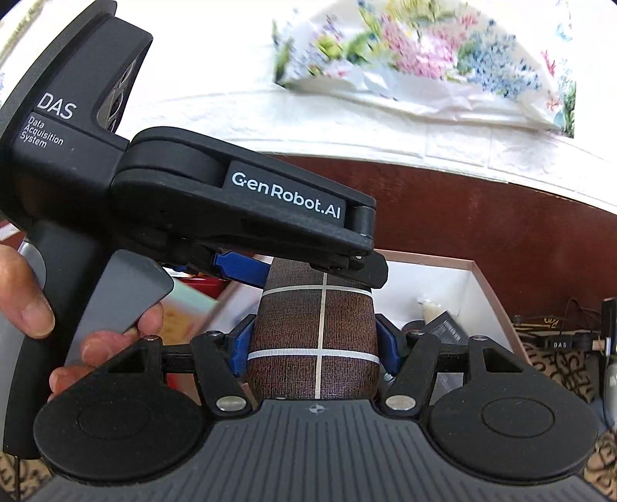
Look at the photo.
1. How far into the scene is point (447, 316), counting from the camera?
Its depth is about 10.4 inches.
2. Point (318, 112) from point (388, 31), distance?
6.1 inches or so.
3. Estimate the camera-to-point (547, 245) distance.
It's about 13.6 inches away.
